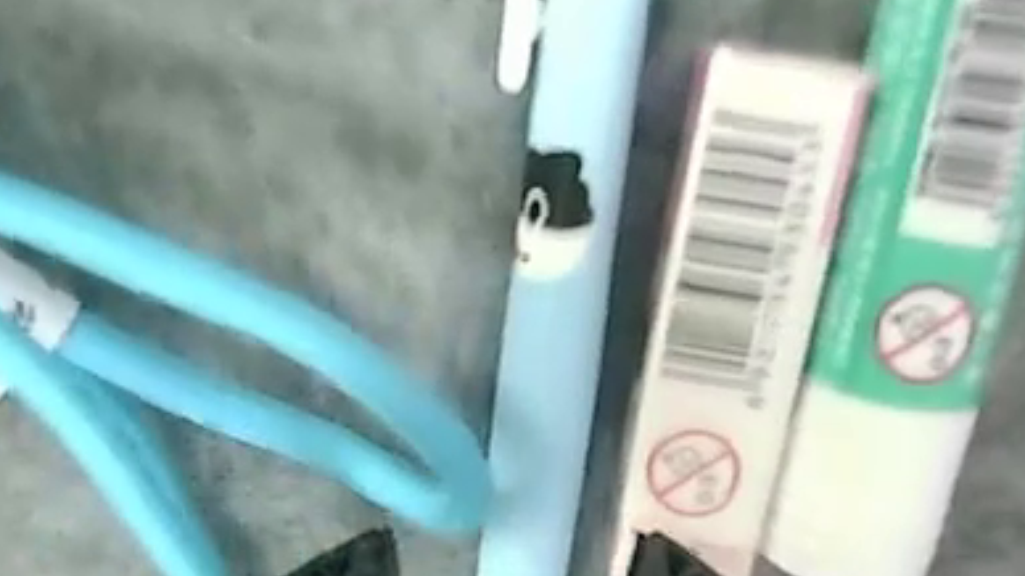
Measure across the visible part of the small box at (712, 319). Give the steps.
Real size ≈ 1.8 cm
Edges: (652, 306), (810, 340)
Size in the image = sqrt((810 - 652)^2 + (340 - 306)^2) = 162 px
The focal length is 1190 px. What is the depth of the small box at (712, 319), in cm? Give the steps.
Depth = focal length * real size / size in the image = 1190 * 1.8 / 162 = 13.2 cm
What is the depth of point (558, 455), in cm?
14.1
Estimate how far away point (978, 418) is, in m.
0.146
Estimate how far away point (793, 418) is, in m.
0.138
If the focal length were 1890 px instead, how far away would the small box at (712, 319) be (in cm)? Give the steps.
Depth = focal length * real size / size in the image = 1890 * 1.8 / 162 = 21.0 cm
